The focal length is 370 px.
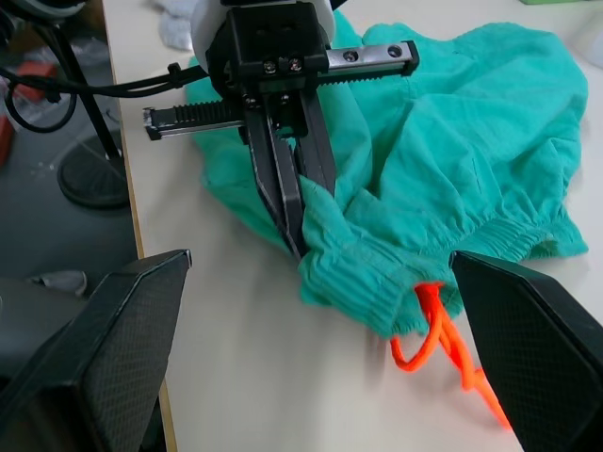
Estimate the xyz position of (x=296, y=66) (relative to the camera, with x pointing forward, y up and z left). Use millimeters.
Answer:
(151, 65, 2)

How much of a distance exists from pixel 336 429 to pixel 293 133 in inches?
5.53

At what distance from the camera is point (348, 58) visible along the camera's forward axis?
0.536 feet

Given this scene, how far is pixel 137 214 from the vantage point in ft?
0.81

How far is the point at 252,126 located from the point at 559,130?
24.2 cm

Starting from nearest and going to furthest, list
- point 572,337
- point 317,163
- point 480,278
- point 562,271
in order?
point 572,337 → point 480,278 → point 317,163 → point 562,271

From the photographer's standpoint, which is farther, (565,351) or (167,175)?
(167,175)

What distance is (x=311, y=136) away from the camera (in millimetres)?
164

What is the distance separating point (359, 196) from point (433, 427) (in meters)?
0.12

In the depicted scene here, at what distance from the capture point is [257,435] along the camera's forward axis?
6.74 inches

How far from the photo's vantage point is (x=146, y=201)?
0.835 feet

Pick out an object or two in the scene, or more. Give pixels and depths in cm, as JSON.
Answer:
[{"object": "orange drawstring", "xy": [435, 326], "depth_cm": 16.1}]

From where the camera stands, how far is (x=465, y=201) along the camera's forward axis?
211mm

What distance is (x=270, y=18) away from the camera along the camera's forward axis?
15.4 centimetres

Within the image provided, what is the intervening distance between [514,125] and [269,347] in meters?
0.22

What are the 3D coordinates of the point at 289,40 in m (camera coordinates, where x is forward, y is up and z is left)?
(0.152, 0.076, 0.005)

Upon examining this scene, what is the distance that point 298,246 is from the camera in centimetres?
15.3

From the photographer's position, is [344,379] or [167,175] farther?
[167,175]
